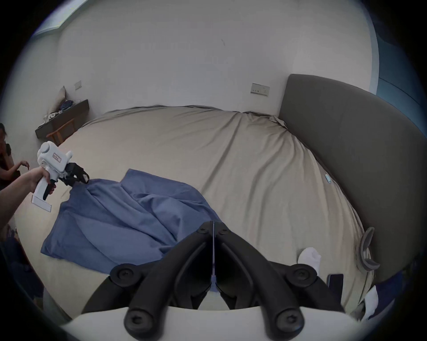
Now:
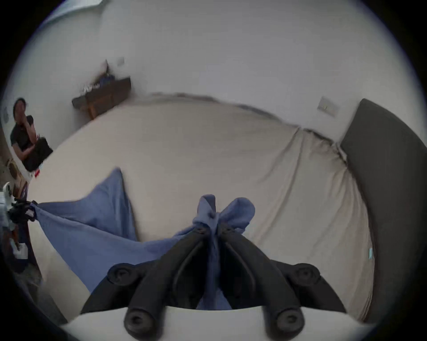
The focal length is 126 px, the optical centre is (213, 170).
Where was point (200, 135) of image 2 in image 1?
[158, 130]
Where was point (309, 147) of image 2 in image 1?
[247, 121]
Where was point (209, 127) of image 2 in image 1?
[164, 124]
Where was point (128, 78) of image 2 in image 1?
[86, 100]
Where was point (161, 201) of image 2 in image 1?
[140, 170]
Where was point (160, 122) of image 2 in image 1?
[125, 129]
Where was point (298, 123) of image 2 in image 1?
[237, 110]
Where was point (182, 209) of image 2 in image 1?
[156, 170]
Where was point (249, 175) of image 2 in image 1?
[198, 144]
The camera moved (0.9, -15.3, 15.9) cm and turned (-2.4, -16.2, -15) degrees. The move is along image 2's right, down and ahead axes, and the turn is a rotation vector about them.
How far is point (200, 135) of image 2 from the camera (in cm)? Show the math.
Same point in image 1: (158, 130)
Lens distortion: too large to triangulate
Depth by eye ≈ 53.6 cm
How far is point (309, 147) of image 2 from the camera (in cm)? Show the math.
Same point in image 1: (247, 121)
Lens distortion: too large to triangulate
Depth by eye ≈ 59.9 cm
